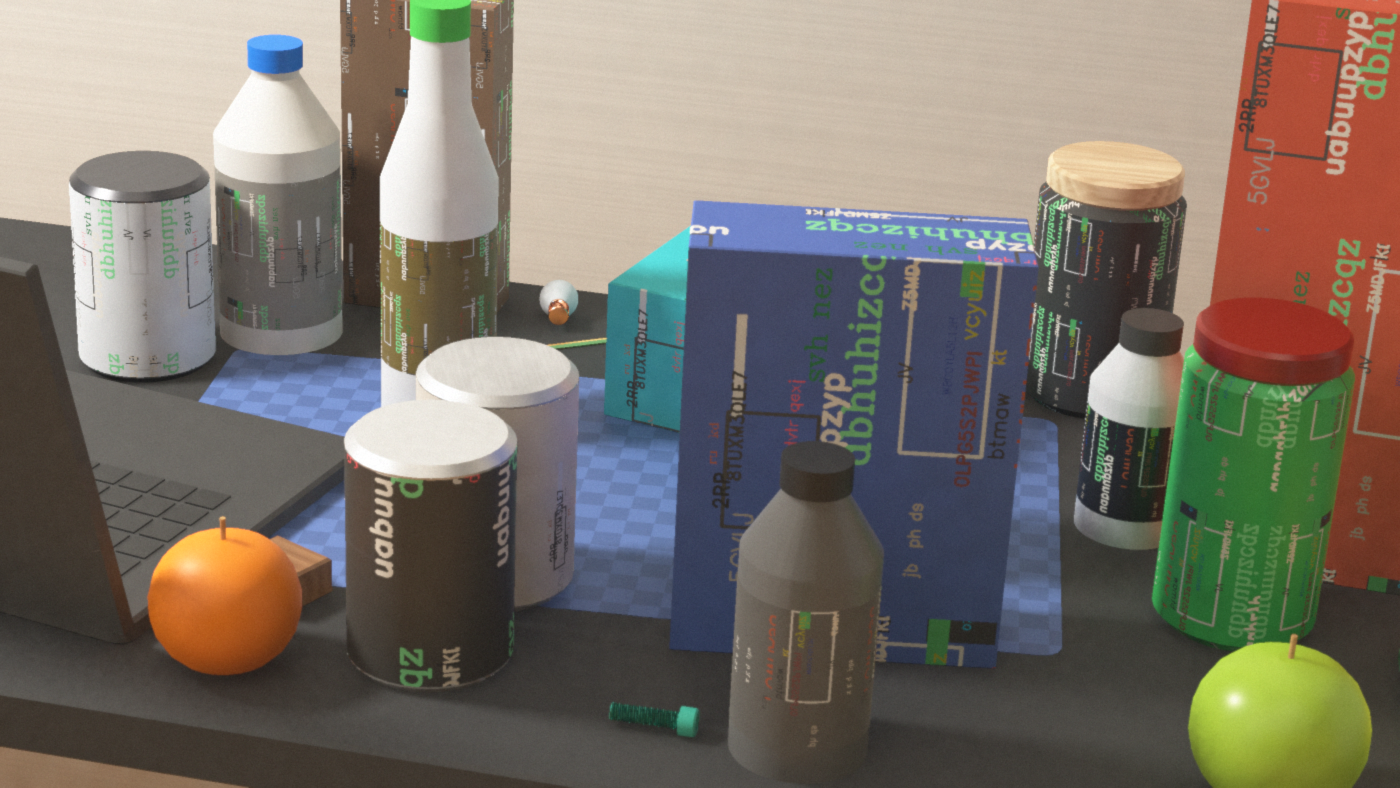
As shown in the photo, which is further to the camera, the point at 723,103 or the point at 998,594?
the point at 723,103

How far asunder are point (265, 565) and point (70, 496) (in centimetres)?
8.7

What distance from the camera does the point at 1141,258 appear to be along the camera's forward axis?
1.38 meters

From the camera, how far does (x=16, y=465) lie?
1.10m

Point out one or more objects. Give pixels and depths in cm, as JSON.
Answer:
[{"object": "bolt", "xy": [658, 717], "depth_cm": 110.3}, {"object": "can", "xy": [143, 265], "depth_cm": 137.6}]

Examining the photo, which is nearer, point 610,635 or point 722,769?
point 722,769

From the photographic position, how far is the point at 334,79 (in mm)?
1764

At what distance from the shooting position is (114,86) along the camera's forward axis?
180.2 cm

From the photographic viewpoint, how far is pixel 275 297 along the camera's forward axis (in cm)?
143.4

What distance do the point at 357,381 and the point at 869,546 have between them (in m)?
0.46

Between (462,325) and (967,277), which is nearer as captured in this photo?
(967,277)

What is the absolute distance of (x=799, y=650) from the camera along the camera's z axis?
1049 millimetres

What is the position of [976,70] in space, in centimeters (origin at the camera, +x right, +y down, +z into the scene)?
(17.8, -20.8, 166.5)

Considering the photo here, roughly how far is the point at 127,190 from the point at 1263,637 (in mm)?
626

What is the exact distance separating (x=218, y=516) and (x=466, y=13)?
0.901ft

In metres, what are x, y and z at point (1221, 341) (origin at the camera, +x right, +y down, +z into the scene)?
(0.230, -0.023, 1.143)

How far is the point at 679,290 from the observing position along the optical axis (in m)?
1.36

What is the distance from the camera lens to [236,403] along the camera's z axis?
138.8cm
